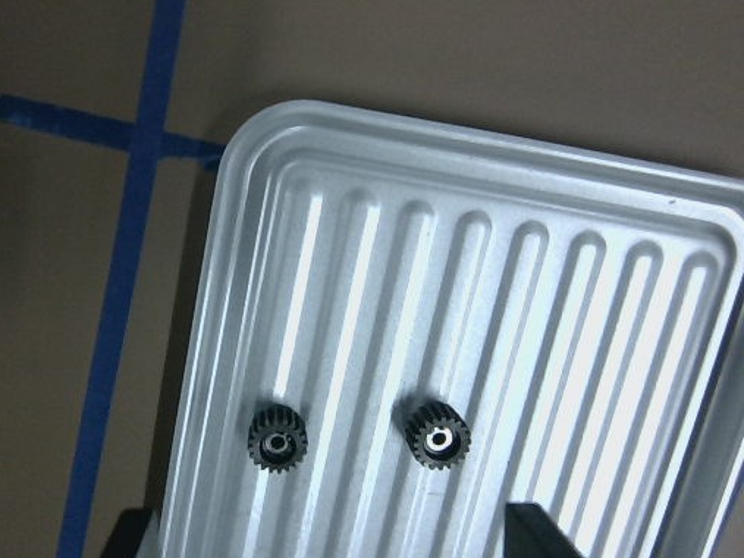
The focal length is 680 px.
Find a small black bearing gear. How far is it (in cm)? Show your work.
Pixel: (276, 432)
Opposite edges: (278, 404), (278, 472)
Apparent span = 472 - 404 = 68 px
Physical span ~ 2.4 cm
Depth = focal length * physical span / apparent span = 680 * 2.4 / 68 = 24.0 cm
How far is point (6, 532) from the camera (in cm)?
26.6
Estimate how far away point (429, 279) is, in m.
0.241
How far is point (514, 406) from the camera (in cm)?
25.0
